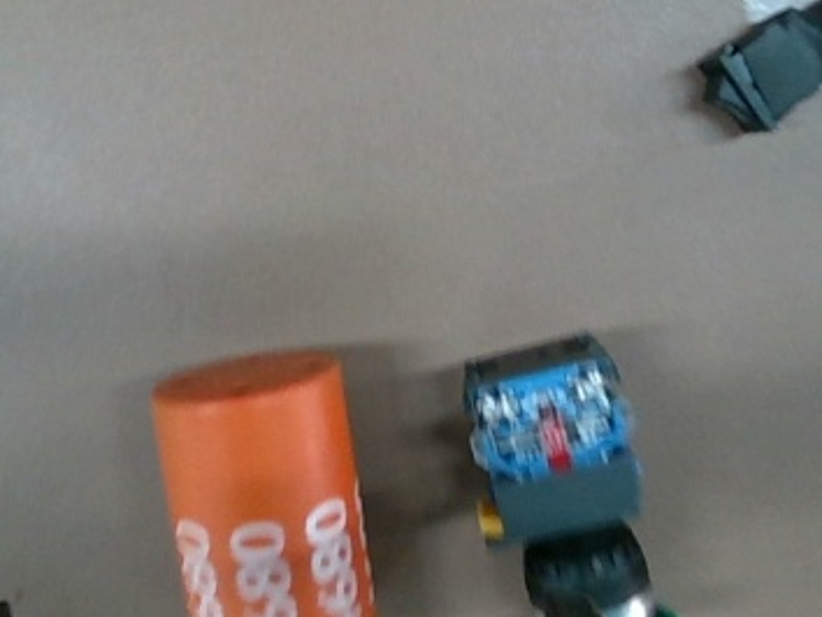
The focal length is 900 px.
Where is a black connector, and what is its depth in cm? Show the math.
Position in the image: (790, 54)
Edges: (768, 19), (816, 90)
Apparent size = sqrt((816 - 768)^2 + (90 - 19)^2) = 86 px
Physical size ≈ 1.9 cm
Distance from the camera = focal length * physical size / apparent size = 900 * 1.9 / 86 = 19.9 cm
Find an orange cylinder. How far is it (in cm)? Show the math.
Position in the image: (254, 430)
Edges: (179, 558), (362, 529)
Apparent size = sqrt((362 - 179)^2 + (558 - 529)^2) = 185 px
Physical size ≈ 4.3 cm
Distance from the camera = focal length * physical size / apparent size = 900 * 4.3 / 185 = 20.9 cm
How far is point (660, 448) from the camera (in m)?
0.230
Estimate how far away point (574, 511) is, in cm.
20.7
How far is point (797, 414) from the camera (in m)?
0.225
